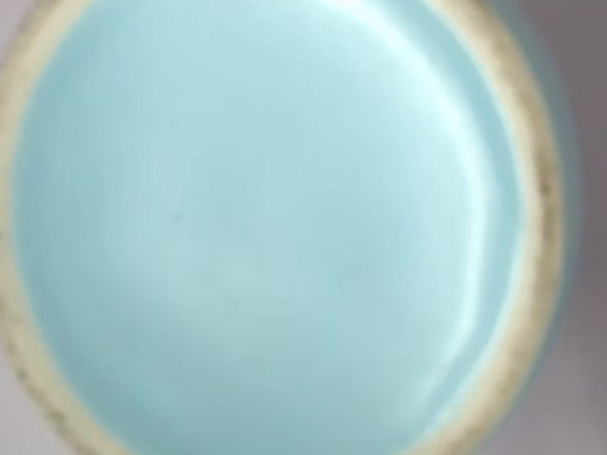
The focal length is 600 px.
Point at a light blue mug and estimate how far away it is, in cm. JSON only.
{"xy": [279, 175], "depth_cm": 6.0}
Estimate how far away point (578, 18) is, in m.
0.145
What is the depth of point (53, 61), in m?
0.061
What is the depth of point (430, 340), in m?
0.057
